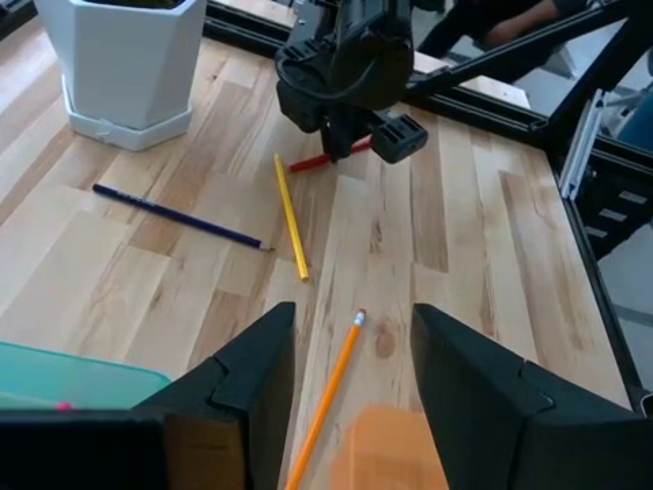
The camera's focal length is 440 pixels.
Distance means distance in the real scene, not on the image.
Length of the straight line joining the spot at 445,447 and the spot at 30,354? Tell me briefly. approx 25.6 cm
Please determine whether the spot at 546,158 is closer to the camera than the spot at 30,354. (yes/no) No
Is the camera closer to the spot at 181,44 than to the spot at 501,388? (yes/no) No
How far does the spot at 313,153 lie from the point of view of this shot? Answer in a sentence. That's 52.6 cm.
